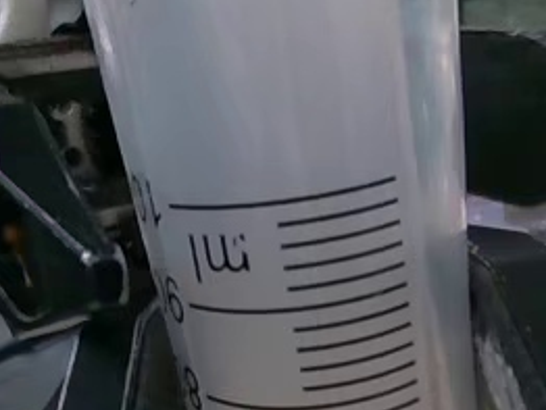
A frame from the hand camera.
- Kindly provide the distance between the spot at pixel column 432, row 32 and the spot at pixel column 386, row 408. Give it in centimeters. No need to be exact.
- 3cm
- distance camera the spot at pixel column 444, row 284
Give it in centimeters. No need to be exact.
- 8cm
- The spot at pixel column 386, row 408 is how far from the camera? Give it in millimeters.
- 77mm
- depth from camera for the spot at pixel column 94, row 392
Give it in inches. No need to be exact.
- 3in
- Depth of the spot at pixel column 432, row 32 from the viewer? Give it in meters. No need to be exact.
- 0.08m
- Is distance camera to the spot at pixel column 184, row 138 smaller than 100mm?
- yes
